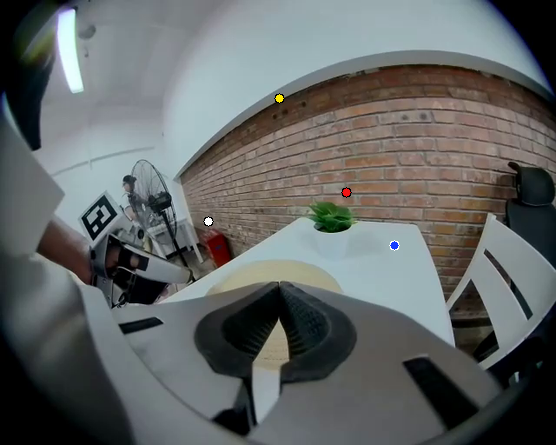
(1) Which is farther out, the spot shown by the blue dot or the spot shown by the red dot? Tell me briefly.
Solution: the spot shown by the red dot
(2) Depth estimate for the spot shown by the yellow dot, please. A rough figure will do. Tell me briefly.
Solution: It's about 56 centimeters away.
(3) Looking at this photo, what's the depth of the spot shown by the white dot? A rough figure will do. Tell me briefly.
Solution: About 181 centimeters.
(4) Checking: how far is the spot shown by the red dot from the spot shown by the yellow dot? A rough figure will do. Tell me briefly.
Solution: My estimate is 62 centimeters.
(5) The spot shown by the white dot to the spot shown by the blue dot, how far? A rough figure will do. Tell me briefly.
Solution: The distance is about 205 centimeters.
